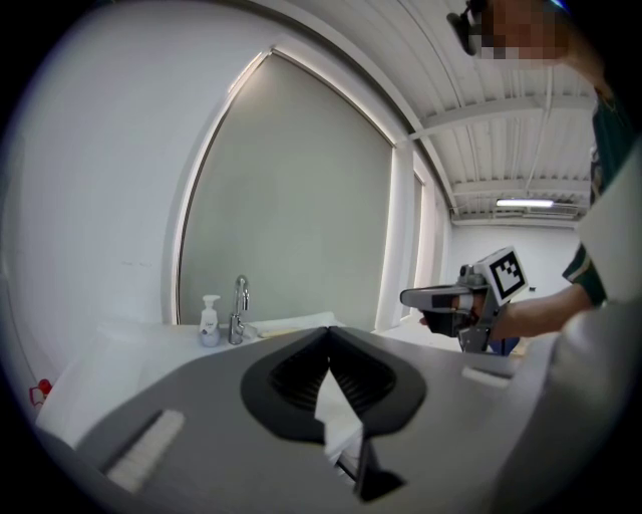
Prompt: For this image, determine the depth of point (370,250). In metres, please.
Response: Around 1.249 m.

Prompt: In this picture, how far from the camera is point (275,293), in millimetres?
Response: Maybe 733 mm.

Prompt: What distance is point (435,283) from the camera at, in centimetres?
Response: Somewhere near 261.3 cm.

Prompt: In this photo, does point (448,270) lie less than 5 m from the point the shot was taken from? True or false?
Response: true

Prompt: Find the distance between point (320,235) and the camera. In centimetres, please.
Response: About 89.5 cm.

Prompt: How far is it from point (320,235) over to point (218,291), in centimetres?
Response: 61.3 cm

